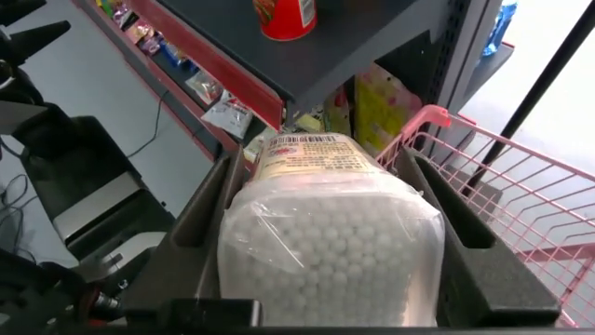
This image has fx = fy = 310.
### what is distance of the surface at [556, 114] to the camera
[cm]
I'd estimate 130.1 cm.

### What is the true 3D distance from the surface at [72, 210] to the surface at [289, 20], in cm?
Roughly 43.8 cm.

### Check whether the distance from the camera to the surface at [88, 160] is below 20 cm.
no

